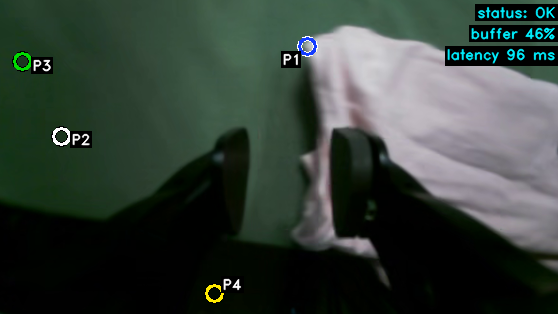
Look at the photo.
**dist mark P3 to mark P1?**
It comes to 189 mm.

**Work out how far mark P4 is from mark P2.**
~147 mm

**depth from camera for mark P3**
I'd say 174 mm.

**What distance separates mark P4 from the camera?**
It's about 184 mm away.

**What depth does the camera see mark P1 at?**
188 mm, roughly.

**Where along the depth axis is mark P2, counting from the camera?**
Depth: 176 mm.

